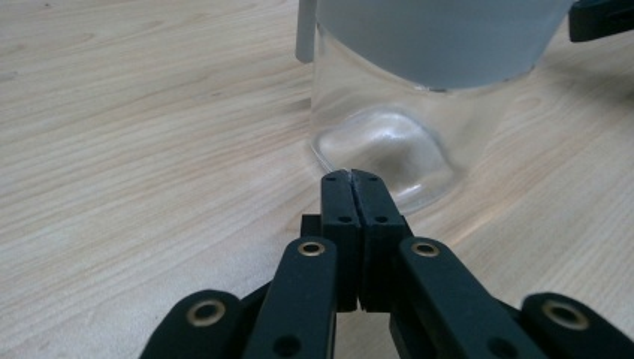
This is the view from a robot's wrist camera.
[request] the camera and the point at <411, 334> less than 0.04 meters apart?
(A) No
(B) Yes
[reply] A
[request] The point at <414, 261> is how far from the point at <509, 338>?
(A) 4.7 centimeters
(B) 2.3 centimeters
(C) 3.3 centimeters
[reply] B
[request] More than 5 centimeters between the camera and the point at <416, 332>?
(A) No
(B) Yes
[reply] B
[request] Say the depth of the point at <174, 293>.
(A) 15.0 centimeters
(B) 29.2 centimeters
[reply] A
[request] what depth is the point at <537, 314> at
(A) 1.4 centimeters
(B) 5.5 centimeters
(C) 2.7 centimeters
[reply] B
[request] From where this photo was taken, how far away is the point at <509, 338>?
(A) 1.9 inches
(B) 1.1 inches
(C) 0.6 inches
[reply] A
